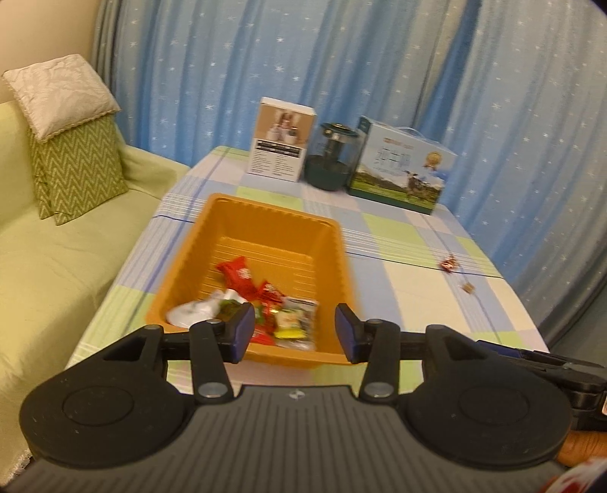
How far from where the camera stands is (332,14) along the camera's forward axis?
73.0 centimetres

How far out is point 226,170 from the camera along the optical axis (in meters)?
0.681

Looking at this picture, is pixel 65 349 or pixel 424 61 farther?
pixel 424 61

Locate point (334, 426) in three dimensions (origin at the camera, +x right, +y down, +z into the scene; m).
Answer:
(0.008, 0.038, 0.048)

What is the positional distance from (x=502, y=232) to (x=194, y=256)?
1103 millimetres

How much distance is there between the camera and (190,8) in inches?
32.52

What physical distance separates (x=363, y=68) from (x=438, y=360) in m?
1.019

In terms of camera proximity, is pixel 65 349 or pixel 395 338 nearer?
pixel 395 338

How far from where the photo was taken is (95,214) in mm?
897

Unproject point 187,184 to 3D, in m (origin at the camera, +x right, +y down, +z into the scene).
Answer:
(-0.232, -0.118, 0.568)

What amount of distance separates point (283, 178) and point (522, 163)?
87.6 cm

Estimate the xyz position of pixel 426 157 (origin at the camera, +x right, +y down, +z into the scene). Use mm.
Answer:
(353, -222, 688)

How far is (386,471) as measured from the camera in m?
0.036

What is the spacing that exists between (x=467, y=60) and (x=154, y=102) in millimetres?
1255

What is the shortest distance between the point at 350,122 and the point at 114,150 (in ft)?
3.165

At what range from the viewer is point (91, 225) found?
2.762ft

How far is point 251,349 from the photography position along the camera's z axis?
237 mm

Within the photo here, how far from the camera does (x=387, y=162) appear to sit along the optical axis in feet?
2.281

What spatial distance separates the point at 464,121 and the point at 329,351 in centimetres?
88.7

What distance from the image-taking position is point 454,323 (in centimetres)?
42.3

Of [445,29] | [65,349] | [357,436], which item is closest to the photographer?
[357,436]

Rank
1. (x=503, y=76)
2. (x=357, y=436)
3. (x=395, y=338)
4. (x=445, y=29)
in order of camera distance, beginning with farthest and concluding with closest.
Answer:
(x=503, y=76) → (x=445, y=29) → (x=395, y=338) → (x=357, y=436)

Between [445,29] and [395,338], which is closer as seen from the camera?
[395,338]
